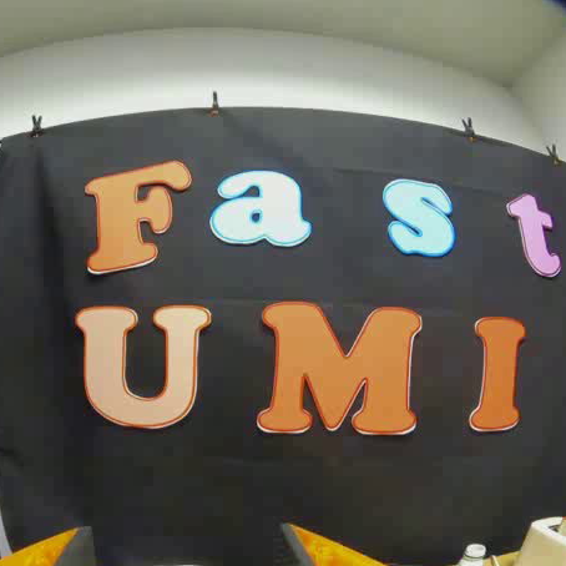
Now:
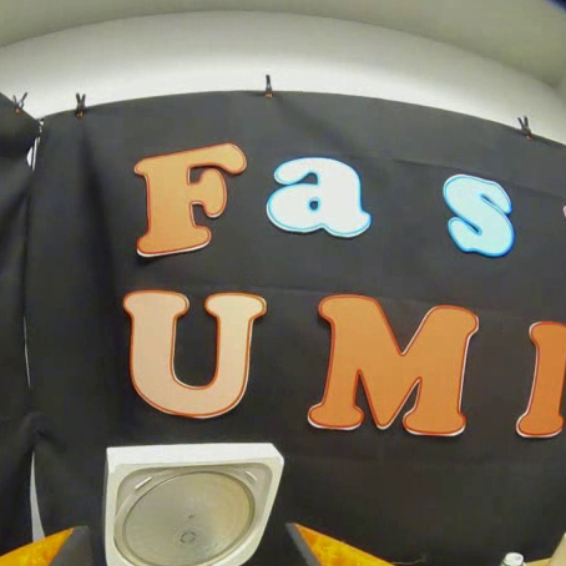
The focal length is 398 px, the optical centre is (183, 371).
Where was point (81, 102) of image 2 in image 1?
[37, 124]
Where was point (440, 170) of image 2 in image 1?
[380, 176]
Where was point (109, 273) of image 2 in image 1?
[61, 291]
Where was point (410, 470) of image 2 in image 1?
[363, 469]
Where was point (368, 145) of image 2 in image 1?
[309, 156]
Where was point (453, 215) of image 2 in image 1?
[393, 219]
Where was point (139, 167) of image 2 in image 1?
[89, 187]
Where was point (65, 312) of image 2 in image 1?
[20, 329]
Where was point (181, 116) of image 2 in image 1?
[130, 135]
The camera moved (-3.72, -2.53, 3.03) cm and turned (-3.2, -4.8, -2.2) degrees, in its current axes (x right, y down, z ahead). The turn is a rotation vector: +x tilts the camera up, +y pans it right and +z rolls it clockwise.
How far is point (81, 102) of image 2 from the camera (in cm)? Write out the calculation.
Same point in image 1: (37, 124)
Lens distortion: too large to triangulate
Depth ≈ 92.8 cm
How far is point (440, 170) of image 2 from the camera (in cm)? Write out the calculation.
Same point in image 1: (380, 176)
Lens distortion: too large to triangulate
Depth ≈ 71.2 cm
